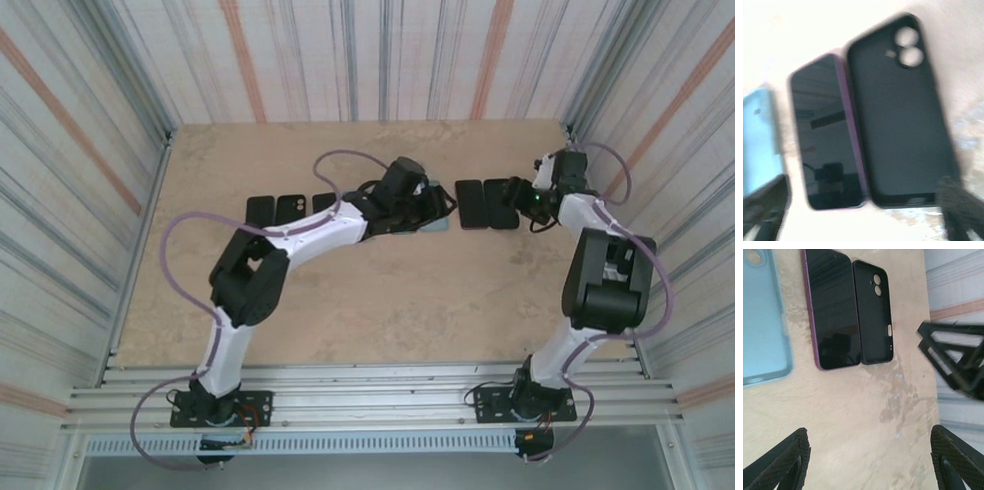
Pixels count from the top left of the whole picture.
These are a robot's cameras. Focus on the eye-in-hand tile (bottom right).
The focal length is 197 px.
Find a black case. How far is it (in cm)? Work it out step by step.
Pixel: (873, 311)
Opposite edges: (869, 263), (878, 363)
Apparent size = sqrt((878 - 869)^2 + (363 - 263)^2) = 100 px
Physical size: about 15.3 cm
Distance from the camera = focal length * physical size / apparent size = 197 * 15.3 / 100 = 30.1 cm
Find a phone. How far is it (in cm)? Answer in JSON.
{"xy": [833, 314], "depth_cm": 24.0}
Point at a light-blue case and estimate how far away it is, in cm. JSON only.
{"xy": [746, 324], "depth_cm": 17.4}
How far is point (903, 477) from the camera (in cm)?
34.9
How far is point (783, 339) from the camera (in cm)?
19.8
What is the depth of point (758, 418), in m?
0.179
